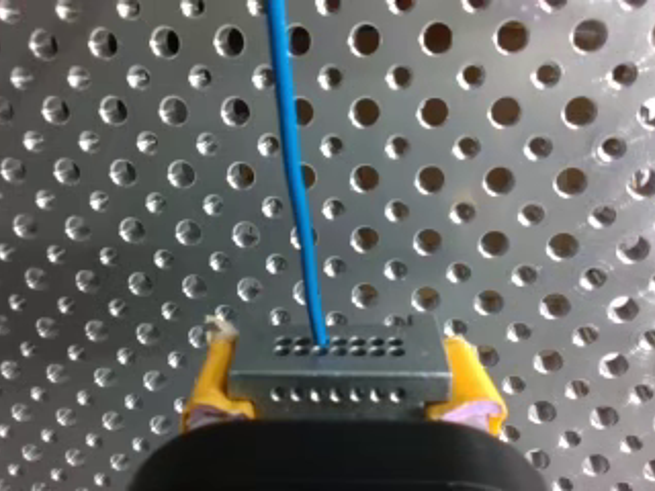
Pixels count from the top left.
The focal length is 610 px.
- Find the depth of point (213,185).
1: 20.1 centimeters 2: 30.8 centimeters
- 1
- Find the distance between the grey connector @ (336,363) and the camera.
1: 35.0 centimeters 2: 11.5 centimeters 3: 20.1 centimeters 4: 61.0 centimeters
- 2
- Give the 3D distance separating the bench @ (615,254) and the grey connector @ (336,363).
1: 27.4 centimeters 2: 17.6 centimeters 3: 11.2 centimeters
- 3
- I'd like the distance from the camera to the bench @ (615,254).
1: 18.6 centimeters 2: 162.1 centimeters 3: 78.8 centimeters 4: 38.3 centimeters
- 1
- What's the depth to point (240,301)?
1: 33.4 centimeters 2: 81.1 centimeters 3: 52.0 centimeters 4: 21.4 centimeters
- 4
